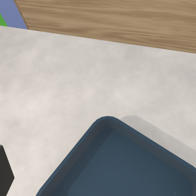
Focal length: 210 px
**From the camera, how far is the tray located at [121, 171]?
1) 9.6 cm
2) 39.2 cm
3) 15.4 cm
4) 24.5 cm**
4

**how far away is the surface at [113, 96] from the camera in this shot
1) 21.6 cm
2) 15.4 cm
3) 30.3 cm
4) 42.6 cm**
3

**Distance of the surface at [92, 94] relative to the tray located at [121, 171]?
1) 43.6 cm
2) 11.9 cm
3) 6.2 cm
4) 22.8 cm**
2

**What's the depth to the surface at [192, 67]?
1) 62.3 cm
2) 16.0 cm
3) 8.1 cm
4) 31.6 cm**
4

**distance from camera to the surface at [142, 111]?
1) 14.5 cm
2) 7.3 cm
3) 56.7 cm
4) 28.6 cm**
4

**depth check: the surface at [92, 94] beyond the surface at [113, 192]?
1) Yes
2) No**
1

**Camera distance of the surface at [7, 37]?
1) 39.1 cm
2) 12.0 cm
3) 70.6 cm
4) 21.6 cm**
1

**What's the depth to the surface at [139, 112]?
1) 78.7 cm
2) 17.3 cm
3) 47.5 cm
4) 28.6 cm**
4

